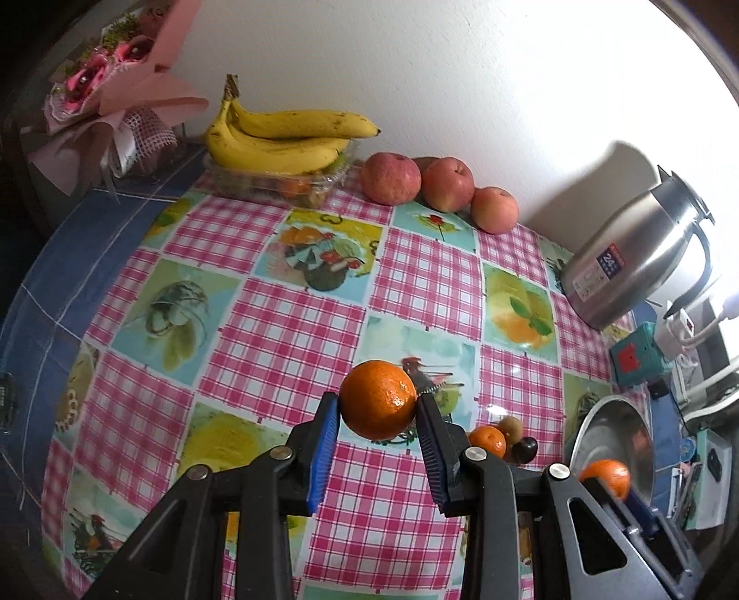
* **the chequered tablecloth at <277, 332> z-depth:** 246 mm
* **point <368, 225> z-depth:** 333 mm
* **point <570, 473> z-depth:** 61 mm
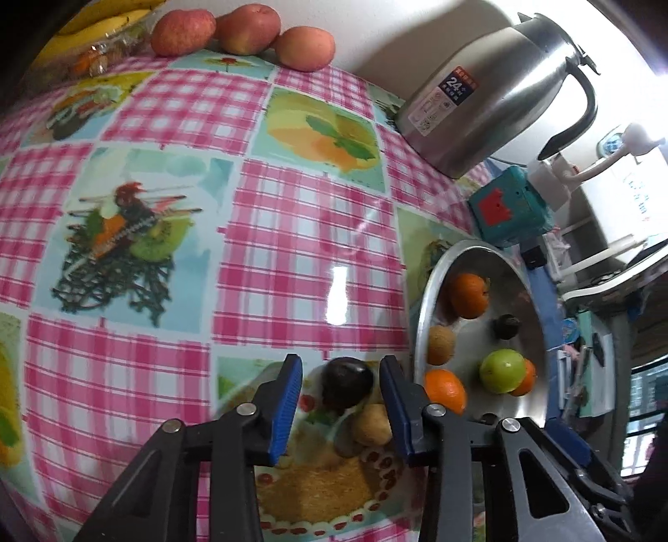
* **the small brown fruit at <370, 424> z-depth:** 120 mm
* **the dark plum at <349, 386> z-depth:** 123 mm
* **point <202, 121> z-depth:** 142 mm
